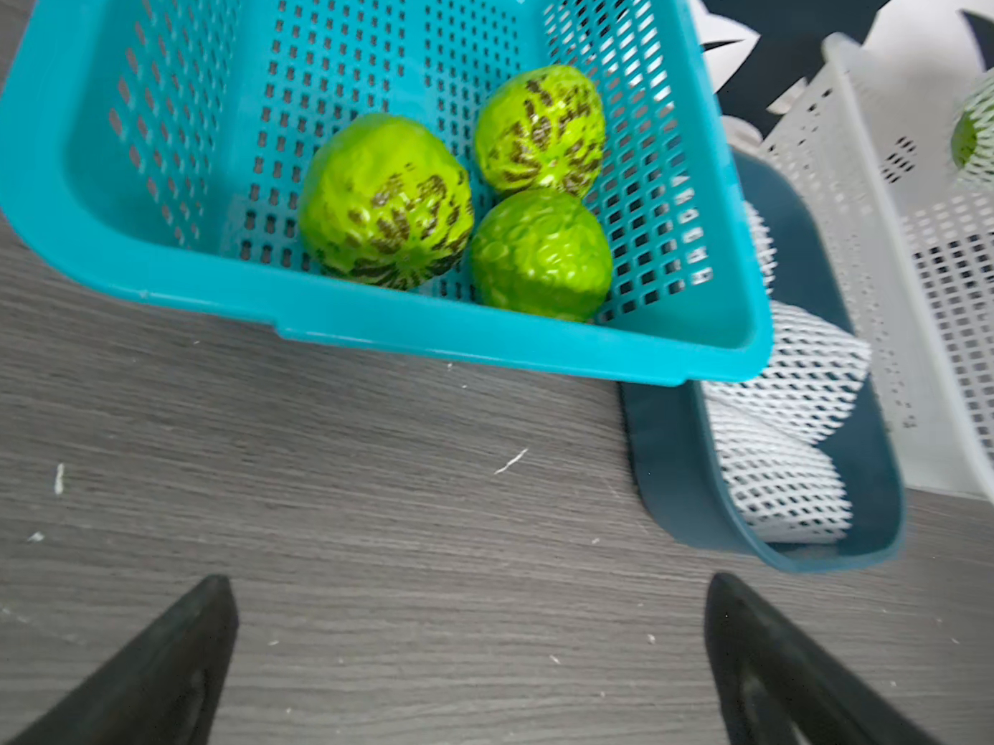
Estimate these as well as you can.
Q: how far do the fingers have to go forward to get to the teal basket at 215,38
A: 7.2 inches.
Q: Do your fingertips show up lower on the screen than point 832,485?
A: Yes.
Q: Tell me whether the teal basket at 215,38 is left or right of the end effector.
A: Left, I think.
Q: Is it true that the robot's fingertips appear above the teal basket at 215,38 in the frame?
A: No.
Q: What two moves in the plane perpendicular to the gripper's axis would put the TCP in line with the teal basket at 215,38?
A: You'd move 4.3 inches left and 4.0 inches up.
